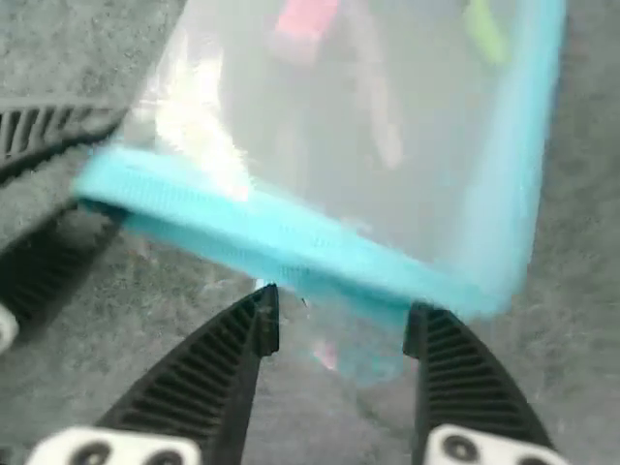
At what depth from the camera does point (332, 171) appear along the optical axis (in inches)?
8.73

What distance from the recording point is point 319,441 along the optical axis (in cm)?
27.5

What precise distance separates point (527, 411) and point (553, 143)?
20.0cm

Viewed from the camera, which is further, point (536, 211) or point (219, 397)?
point (536, 211)

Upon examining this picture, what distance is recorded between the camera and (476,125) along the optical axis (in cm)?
22.5

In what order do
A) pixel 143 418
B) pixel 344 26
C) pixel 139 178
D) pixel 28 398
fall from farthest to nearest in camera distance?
pixel 28 398 → pixel 344 26 → pixel 139 178 → pixel 143 418

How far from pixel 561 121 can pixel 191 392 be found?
0.776 feet

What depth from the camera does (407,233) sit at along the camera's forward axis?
0.230m

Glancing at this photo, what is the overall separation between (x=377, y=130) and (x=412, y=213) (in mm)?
47

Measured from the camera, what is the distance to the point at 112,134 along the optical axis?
0.146 m

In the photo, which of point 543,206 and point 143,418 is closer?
point 143,418

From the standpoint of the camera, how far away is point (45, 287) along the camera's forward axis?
5.13 inches

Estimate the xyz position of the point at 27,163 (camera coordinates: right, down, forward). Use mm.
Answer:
(-91, -22, 137)

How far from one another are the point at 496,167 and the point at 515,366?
0.424 feet

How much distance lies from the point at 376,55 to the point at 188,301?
0.168 metres

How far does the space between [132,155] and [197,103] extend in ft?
0.276

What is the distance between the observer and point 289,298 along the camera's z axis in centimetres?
25.4

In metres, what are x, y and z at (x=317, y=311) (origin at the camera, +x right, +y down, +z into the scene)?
(-0.001, 0.046, 0.257)

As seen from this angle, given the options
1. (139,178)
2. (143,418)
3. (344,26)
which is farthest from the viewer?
(344,26)

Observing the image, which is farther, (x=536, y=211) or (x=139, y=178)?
(x=536, y=211)

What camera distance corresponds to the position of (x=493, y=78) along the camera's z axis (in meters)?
0.225

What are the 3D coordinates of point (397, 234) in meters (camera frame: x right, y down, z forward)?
(0.041, 0.001, 0.230)

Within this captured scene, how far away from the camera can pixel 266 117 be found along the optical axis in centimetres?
21.5
